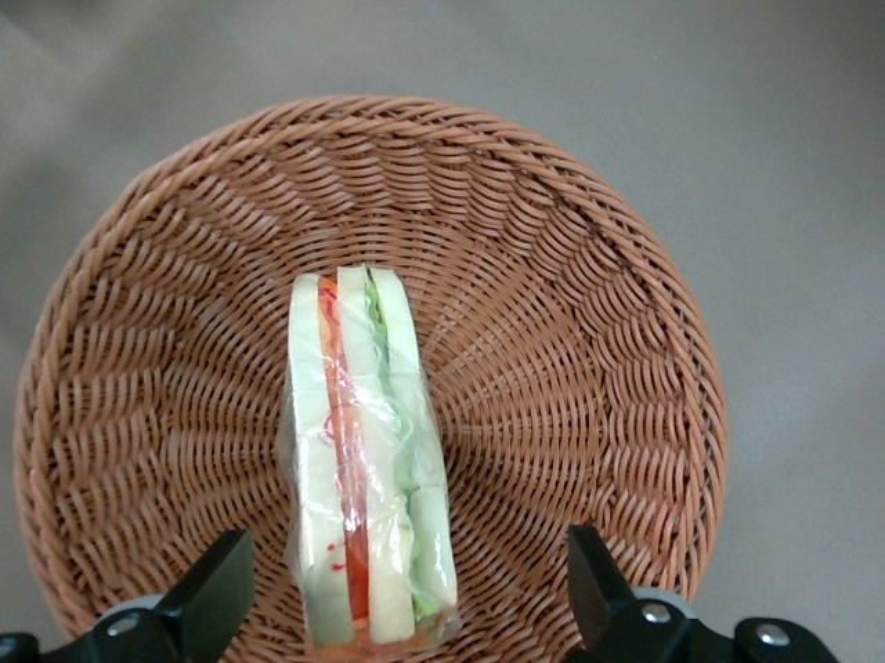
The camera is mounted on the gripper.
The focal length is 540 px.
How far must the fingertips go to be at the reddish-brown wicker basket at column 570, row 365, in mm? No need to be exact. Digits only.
131
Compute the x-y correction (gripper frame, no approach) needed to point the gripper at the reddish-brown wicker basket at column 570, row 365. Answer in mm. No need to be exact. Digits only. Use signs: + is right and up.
(74, 22)
